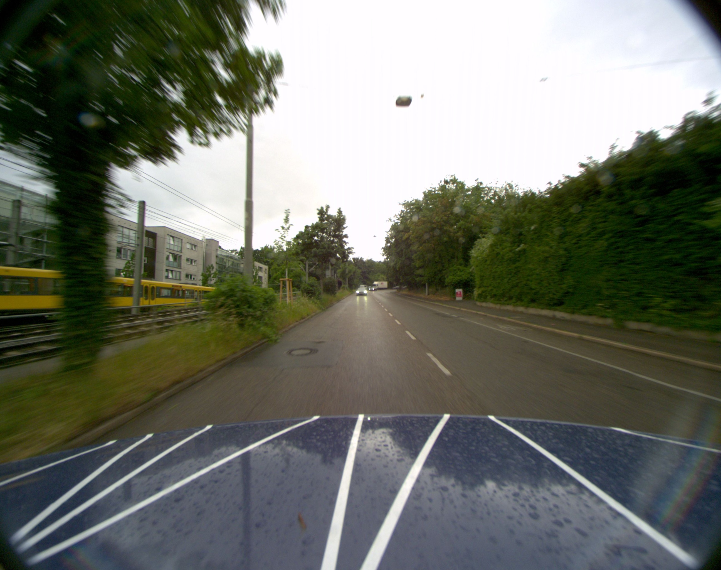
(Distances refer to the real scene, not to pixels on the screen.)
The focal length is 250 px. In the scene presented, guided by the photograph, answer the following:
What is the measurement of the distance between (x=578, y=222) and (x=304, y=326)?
38.7ft

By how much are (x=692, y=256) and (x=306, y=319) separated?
13.0m

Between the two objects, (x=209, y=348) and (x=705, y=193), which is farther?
(x=705, y=193)

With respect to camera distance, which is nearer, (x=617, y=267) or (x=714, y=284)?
(x=714, y=284)

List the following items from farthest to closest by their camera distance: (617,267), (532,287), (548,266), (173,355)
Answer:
1. (532,287)
2. (548,266)
3. (617,267)
4. (173,355)

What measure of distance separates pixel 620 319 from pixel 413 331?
6.56 metres

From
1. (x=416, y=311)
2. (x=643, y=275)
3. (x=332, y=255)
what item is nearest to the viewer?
(x=643, y=275)

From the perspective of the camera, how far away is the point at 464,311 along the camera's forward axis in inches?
631

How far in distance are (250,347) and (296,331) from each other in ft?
11.0

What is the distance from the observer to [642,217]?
7.33 meters

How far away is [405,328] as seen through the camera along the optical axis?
9.81 meters

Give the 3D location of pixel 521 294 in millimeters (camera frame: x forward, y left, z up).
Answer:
(13336, -8384, -357)

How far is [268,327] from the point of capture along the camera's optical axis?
8.39 m

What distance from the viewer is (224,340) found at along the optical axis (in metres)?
6.31

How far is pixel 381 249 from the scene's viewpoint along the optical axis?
50.2m

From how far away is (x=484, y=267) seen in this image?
17713 millimetres

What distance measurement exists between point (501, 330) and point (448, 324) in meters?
2.09

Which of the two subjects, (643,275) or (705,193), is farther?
(643,275)

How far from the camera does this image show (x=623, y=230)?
25.9 ft

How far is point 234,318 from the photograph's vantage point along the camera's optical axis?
667cm

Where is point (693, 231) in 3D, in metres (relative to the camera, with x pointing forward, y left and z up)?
(6.40, -8.37, 1.41)

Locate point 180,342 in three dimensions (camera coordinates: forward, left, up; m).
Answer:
(5.46, 3.91, -1.17)

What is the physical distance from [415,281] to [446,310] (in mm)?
24312
